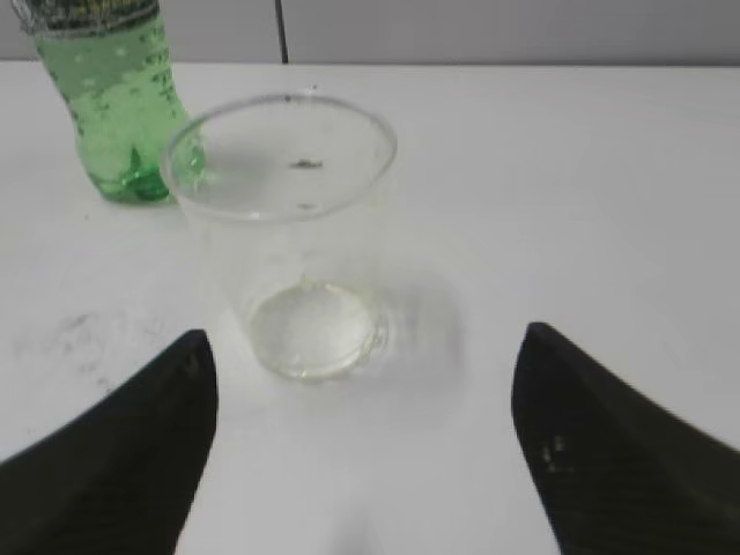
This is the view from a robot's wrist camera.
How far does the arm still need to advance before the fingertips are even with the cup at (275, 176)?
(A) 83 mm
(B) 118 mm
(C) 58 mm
B
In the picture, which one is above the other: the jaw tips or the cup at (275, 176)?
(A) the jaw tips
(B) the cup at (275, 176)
B
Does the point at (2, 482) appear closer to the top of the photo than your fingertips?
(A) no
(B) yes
A
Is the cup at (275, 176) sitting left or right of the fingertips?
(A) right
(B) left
B
